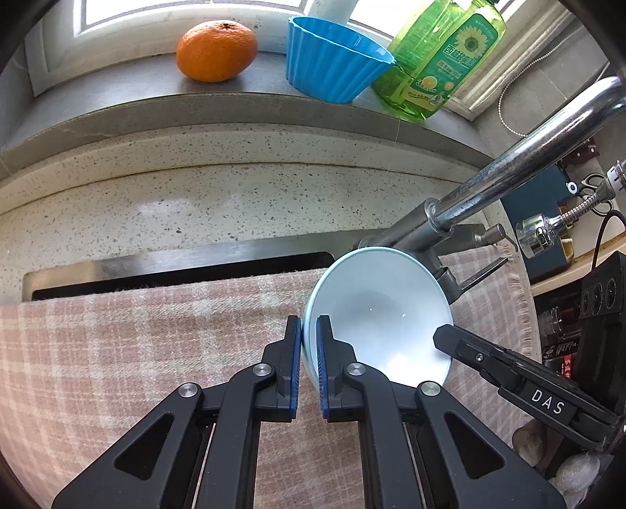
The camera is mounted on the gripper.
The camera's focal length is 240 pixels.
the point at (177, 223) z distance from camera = 20.1 cm
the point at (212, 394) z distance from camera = 6.7 cm
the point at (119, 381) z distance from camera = 11.4 cm
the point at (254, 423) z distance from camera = 6.2 cm
